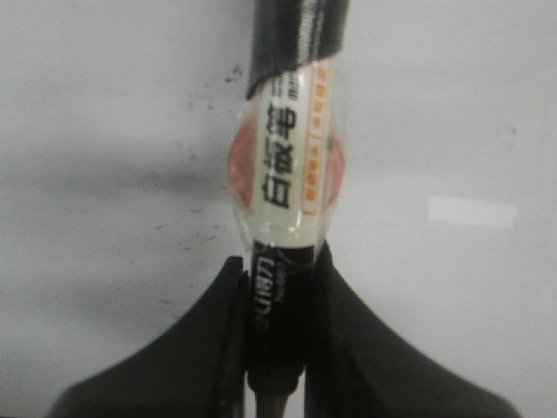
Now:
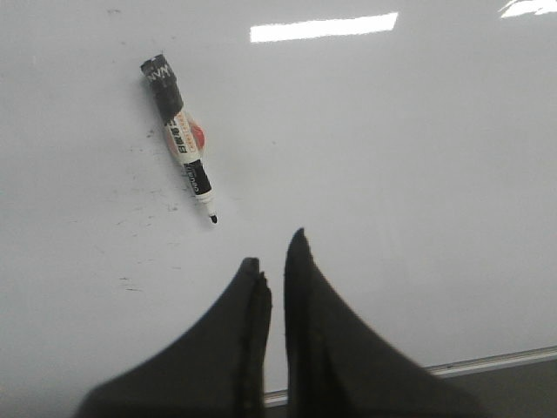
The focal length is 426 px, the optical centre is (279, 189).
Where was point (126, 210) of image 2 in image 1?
[174, 209]
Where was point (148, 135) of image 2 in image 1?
[228, 77]
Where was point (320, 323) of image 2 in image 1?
on the gripper
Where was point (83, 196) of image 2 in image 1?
[94, 174]
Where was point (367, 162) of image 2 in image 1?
out of view
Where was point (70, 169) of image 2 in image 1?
[66, 123]
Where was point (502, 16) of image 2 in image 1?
out of view
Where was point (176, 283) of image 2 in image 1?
hidden
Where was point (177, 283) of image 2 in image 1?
hidden
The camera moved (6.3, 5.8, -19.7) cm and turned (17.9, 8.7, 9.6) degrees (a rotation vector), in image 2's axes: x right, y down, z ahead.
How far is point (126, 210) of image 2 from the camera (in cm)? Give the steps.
Same point in image 1: (174, 209)
Lens distortion: small
Corrected for the turn = (174, 209) rotated by (-17.9, -8.7, -9.6) degrees = (108, 380)
Shift in y = 380 − 210 = 170 px
Pixels from centre = 380 − 189 = 191 px
Depth = (focal length × move down − pixels from centre × move ahead) ÷ shift = (426 × 5.8 − 191 × (-19.7)) ÷ 170 = (2470.8 − (-3762.7)) ÷ 170 = 6233.5 ÷ 170 = 36.7 cm
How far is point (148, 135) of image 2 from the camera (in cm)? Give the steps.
Same point in image 1: (228, 77)
Lens distortion: small
Corrected for the turn = (228, 77) rotated by (-17.9, -8.7, -9.6) degrees = (156, 226)
Shift in y = 226 − 135 = 91 px
Pixels from centre = 226 − 189 = 37 px
Depth = (focal length × move down − pixels from centre × move ahead) ÷ shift = (426 × 5.8 − 37 × (-19.7)) ÷ 91 = (2470.8 − (-728.9)) ÷ 91 = 3199.7 ÷ 91 = 35.2 cm
